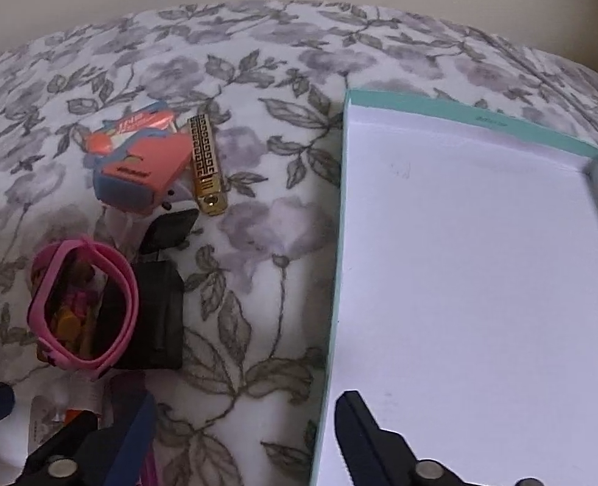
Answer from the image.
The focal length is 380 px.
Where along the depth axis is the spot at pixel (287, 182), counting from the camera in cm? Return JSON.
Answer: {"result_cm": 24.4}
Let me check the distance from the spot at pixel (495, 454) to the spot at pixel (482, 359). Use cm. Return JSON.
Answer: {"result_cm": 5.1}
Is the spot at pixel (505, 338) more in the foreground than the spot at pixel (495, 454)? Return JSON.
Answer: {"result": false}
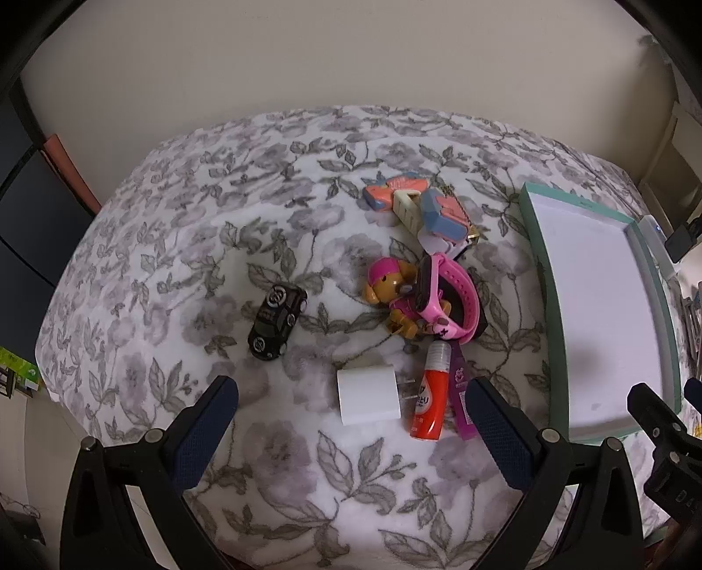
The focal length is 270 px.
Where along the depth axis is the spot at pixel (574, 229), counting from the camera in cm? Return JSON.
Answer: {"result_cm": 25.1}
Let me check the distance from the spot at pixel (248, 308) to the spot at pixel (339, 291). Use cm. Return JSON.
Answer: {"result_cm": 9.2}
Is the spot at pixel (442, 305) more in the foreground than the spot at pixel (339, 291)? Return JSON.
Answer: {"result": true}
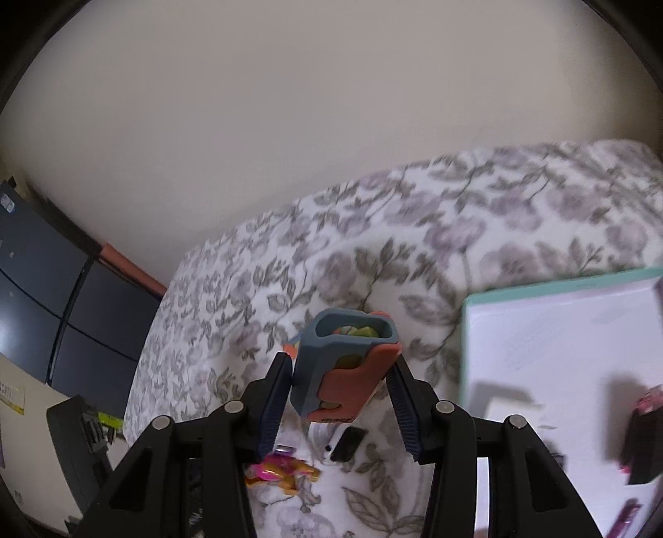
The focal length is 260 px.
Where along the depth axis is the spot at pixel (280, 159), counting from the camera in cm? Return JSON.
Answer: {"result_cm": 42.1}
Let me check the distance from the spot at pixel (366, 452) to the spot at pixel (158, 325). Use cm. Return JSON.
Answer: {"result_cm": 73.8}
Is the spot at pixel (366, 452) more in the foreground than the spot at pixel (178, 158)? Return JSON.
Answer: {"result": true}
